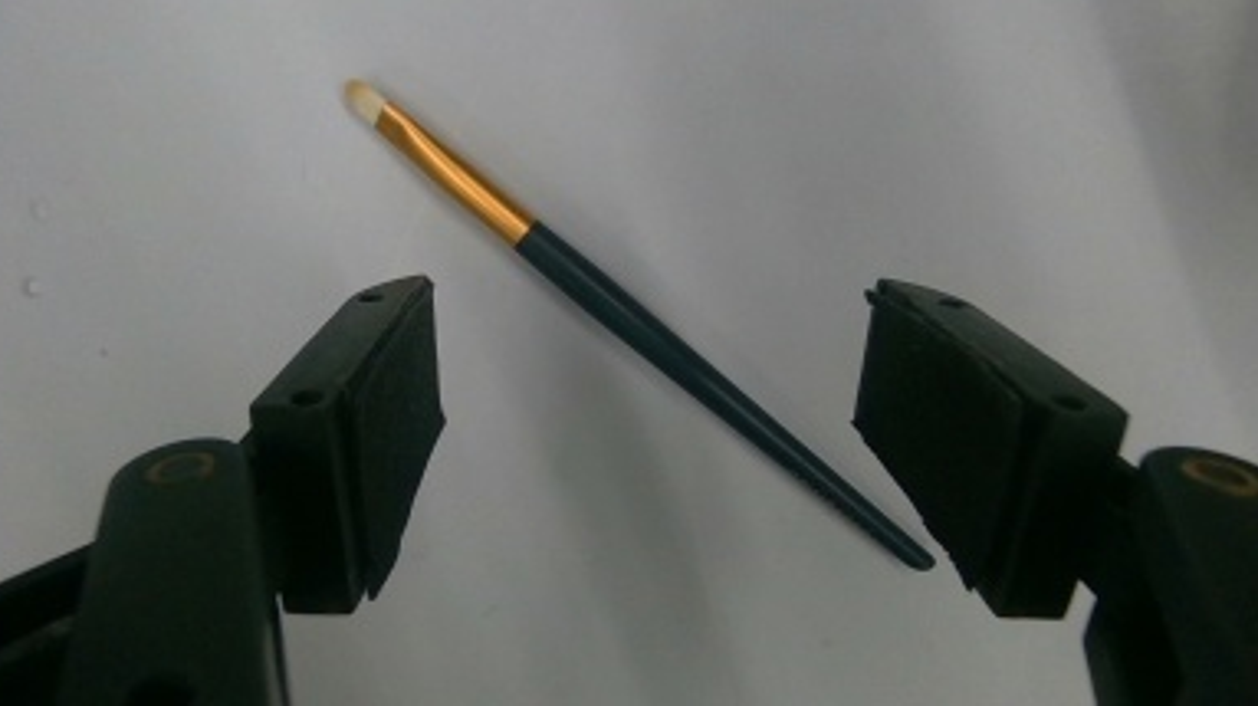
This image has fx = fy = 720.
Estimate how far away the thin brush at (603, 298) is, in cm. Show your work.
True size ~ 15.4 cm
Edge pixels: (347, 85), (928, 569)
Size in the image = sqrt((928 - 347)**2 + (569 - 85)**2) = 756 px
Depth = focal length * true size / size in the image = 720 * 15.4 / 756 = 14.7 cm
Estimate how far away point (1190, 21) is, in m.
0.148
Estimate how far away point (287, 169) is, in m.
0.137
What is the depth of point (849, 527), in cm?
15.4
